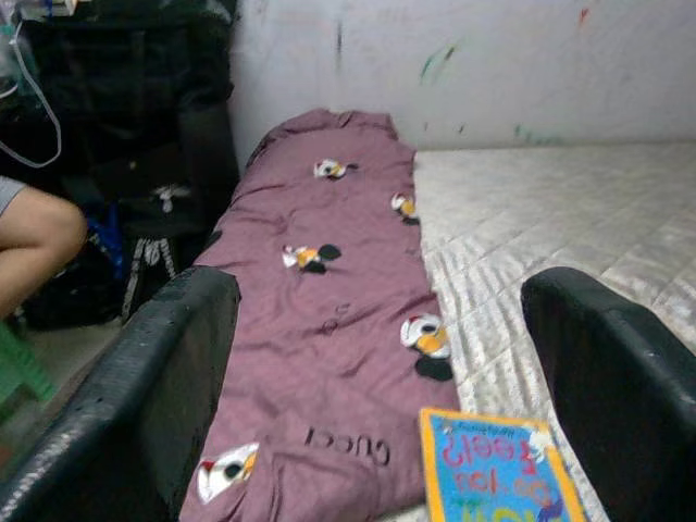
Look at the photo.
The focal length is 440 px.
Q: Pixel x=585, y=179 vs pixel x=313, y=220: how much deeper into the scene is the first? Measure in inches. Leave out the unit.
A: 6.9
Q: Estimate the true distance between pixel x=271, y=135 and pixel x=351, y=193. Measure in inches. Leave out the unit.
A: 18.0
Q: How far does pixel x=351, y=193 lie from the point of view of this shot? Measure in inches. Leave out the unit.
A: 43.6
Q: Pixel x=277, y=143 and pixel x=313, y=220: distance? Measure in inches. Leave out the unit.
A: 18.7
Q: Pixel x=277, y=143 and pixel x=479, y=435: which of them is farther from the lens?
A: pixel x=277, y=143
